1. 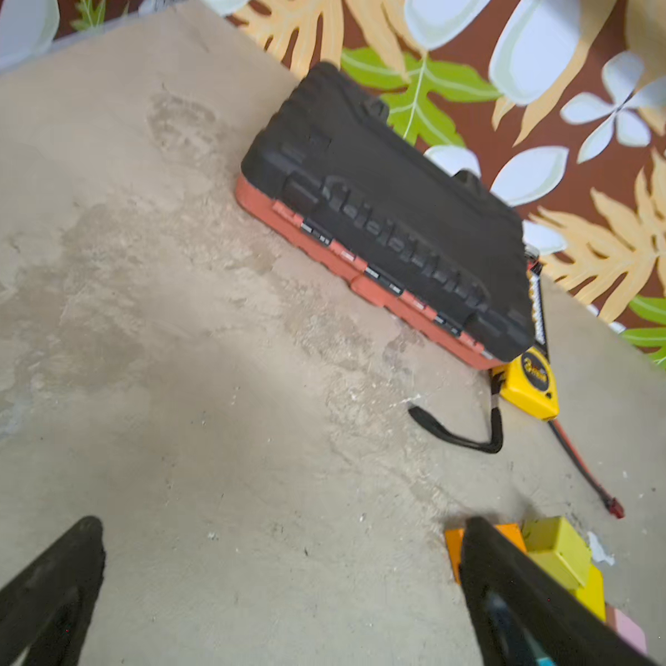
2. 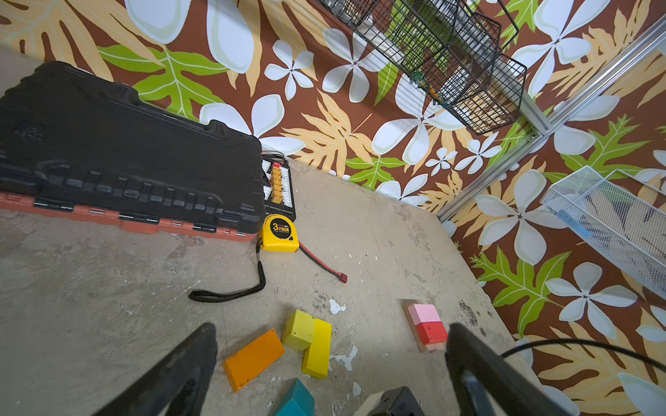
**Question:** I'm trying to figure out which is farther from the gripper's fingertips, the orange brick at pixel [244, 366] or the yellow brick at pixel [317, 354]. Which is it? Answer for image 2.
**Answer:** The yellow brick.

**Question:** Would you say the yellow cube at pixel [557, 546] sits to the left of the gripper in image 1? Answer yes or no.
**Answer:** No.

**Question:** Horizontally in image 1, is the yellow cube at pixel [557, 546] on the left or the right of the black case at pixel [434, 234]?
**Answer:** Right.

